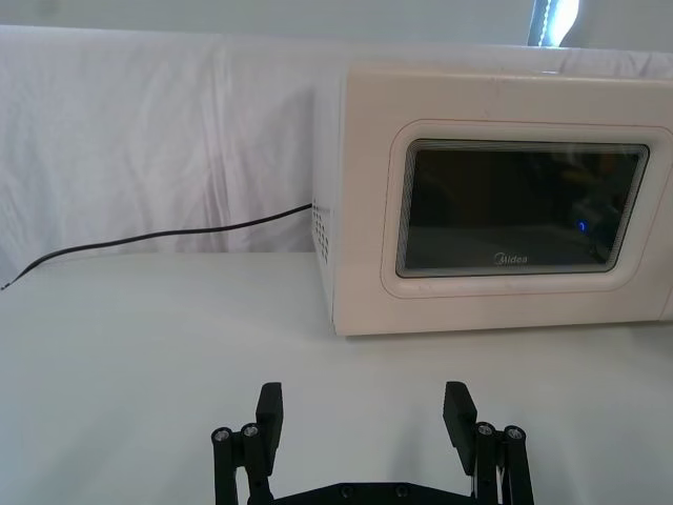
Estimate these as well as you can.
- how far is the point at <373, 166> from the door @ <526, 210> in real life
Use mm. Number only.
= 151
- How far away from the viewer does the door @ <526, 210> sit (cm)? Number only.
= 37.5
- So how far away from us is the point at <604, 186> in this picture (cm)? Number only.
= 37.6
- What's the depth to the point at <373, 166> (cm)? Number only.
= 33.2
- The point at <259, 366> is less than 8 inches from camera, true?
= No.
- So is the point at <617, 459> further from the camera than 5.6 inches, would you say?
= Yes.
